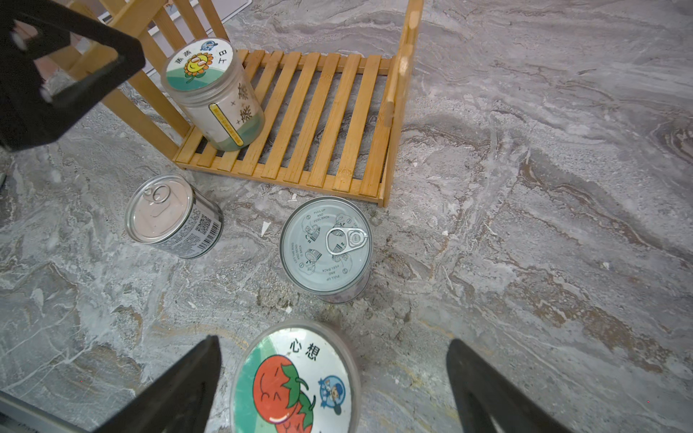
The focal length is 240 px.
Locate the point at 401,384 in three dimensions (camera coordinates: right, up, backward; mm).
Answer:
(63, -144, -219)

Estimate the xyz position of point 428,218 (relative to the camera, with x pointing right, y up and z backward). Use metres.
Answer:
(0.108, -0.005, -0.272)

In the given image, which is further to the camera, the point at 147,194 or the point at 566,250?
the point at 147,194

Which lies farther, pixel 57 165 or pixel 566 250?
pixel 57 165

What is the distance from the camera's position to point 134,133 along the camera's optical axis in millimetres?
400

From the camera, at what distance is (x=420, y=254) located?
259mm

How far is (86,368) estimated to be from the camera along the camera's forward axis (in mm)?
265

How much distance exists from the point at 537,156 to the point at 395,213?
177 mm

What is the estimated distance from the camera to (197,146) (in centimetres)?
33.8

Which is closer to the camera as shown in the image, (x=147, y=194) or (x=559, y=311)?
(x=559, y=311)

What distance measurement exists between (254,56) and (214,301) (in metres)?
0.35

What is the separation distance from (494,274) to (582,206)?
12.0cm

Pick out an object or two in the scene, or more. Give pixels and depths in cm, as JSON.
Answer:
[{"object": "grey marbled tabletop", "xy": [525, 225], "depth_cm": 25.5}, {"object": "red tomato lid", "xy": [296, 382], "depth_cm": 15.5}, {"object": "two-tier yellow-tan slatted wooden shelf", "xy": [319, 123], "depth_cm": 34.0}]

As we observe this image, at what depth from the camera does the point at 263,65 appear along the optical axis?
0.39 metres

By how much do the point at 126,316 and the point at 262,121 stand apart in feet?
0.90

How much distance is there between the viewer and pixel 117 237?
0.33 m

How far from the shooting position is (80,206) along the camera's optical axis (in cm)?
35.6

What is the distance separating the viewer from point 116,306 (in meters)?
0.29
